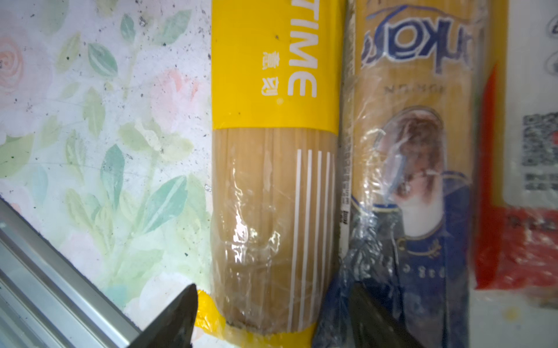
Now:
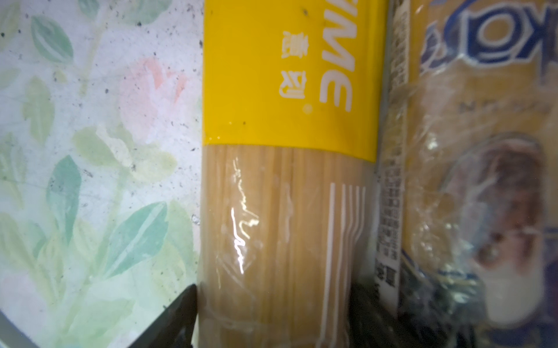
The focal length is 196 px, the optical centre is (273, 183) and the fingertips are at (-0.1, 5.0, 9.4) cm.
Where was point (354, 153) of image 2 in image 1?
[319, 127]
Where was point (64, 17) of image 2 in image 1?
[111, 43]
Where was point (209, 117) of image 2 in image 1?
[215, 110]
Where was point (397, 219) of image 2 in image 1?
[349, 174]
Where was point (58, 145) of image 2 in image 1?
[108, 137]
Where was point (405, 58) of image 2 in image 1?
[353, 57]
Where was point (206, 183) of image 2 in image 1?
[214, 155]
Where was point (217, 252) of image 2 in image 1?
[223, 200]
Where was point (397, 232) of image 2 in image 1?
[349, 183]
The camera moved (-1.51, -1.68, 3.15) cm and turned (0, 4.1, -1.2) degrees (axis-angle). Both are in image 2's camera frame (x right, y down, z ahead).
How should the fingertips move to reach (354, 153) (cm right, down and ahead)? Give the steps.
Match in image 1: (319, 127)
Lens distortion: small
Without the rotation = (319, 127) rotated by (0, -4.1, 1.2) degrees = (306, 129)
Parallax in x = 306 - 354 = -48 px
Pixels from centre = 306 - 273 = 33 px
Depth = (focal length * move right - pixels from centre * move ahead) / parallax = (196 * (-1.51) - 33 * 3.15) / (-48) = (-295.96 - 103.95) / (-48) = -399.91 / (-48) = 8.3 cm
Right of the camera = (x - centre x) * depth / focal length = (354 - 273) * 8.3 / 196 = 3.4 cm
Down from the camera = (y - centre y) * depth / focal length = (153 - 183) * 8.3 / 196 = -1.3 cm
Offset = (right, down, depth) - fingertips = (3.4, -1.3, 8.3) - (-0.1, 5.0, 9.4) = (3.5, -6.3, -1.1) cm
Between the fingers? no
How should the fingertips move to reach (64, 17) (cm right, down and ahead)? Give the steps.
Match in image 1: (111, 43)
Lens distortion: small
Without the rotation = (111, 43) rotated by (0, -4.1, 1.2) degrees = (89, 30)
Parallax in x = 89 - 64 = 25 px
Pixels from centre = 89 - 273 = -184 px
Depth = (focal length * move right - pixels from centre * move ahead) / parallax = (196 * (-1.51) - (-184) * 3.15) / 25 = (-295.96 - (-579.6)) / 25 = 283.64 / 25 = 11.3 cm
Right of the camera ~ -12.0 cm
Down from the camera ~ -9.0 cm
Offset = (right, down, depth) - fingertips = (-12.0, -9.0, 11.3) - (-0.1, 5.0, 9.4) = (-11.9, -14.0, 1.9) cm
Between the fingers? no
